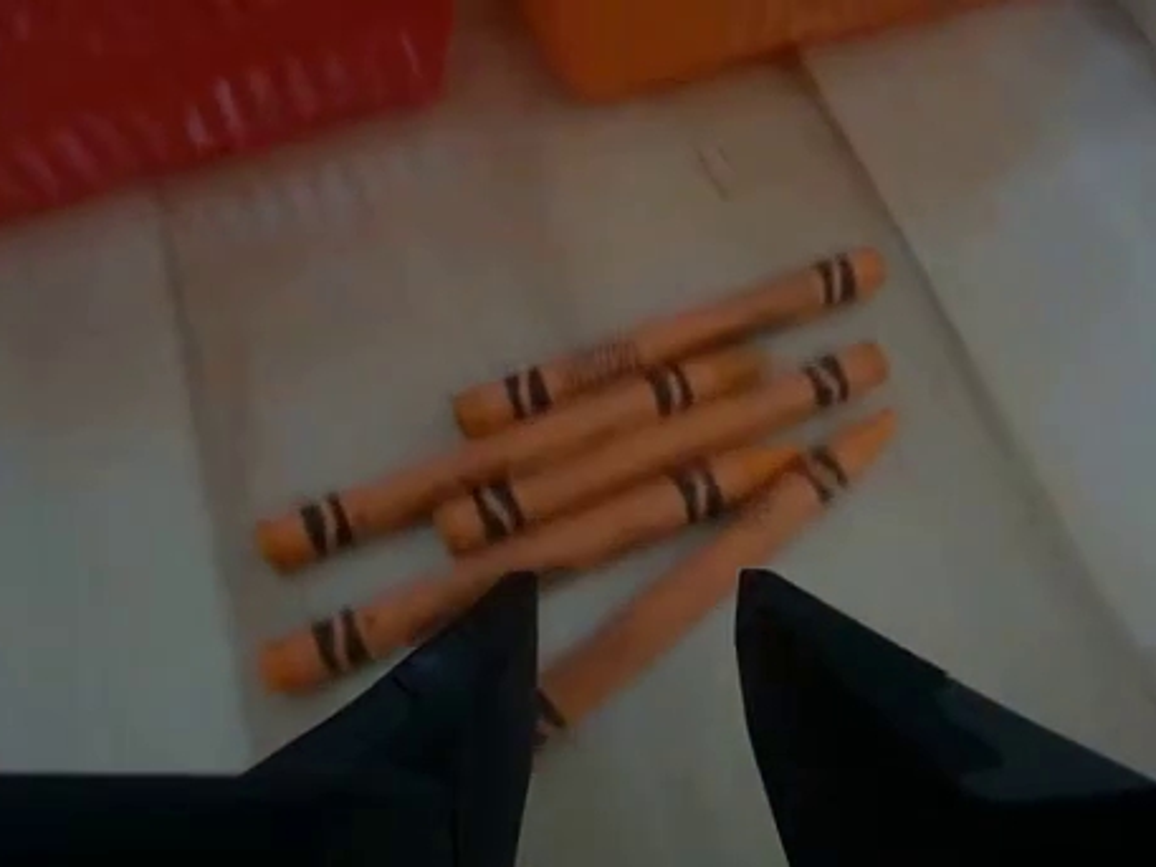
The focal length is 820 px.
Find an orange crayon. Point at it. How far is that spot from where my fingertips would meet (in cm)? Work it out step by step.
Where the fingertips would meet: at (642, 597), depth ~ 10.9 cm
Orange crayon: at (843, 279), depth ~ 15.0 cm
Ahead = object depth - fingertip depth = 15.0 - 10.9 = 4.1 cm
Right of the fingertips ~ 4.1 cm
Down from the fingertips ~ -5.1 cm
Distance = sqrt(ahead**2 + right**2 + down**2) = sqrt(4.1**2 + 4.1**2 + (-5.1)**2) = 7.7 cm
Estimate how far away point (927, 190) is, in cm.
16.5
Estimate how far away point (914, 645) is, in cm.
13.1
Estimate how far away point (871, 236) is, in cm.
16.1
